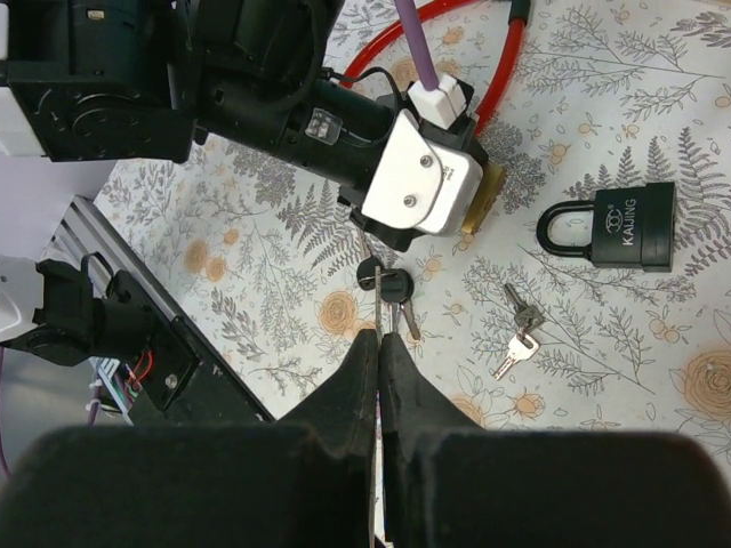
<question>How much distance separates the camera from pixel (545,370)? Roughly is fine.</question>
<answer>The depth is 0.34 m.</answer>
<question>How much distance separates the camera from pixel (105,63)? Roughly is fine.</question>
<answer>The depth is 0.23 m.</answer>
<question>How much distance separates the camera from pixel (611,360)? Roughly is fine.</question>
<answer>The depth is 0.32 m.</answer>
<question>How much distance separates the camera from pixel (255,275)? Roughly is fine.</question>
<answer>The depth is 0.51 m.</answer>
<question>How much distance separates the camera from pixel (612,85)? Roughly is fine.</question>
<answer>The depth is 0.37 m.</answer>
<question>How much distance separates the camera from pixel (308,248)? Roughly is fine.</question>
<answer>The depth is 0.48 m.</answer>
